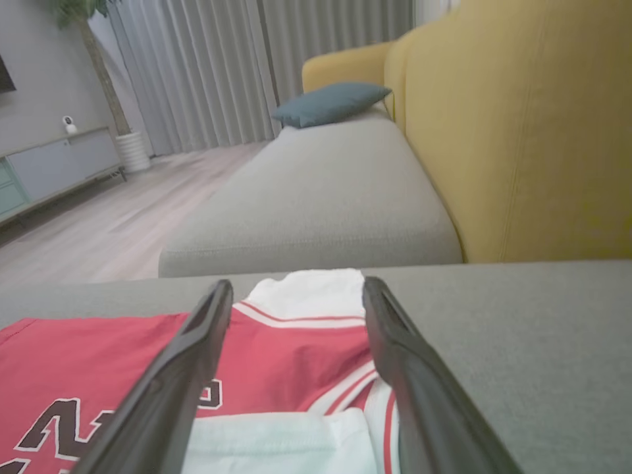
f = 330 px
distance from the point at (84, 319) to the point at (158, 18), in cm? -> 406.8
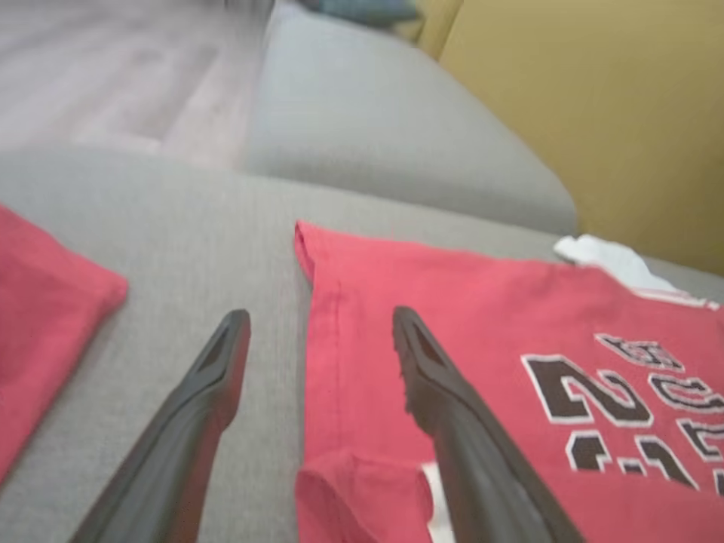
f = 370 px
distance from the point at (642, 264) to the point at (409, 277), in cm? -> 31.8
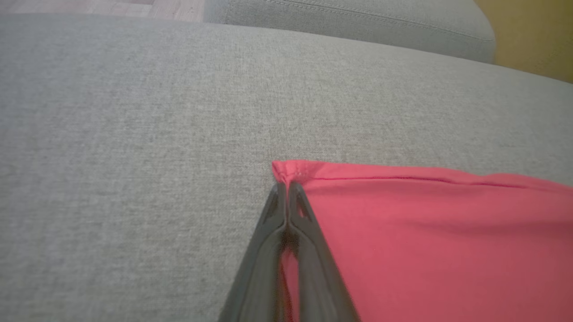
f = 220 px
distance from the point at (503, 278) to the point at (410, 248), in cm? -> 4.5
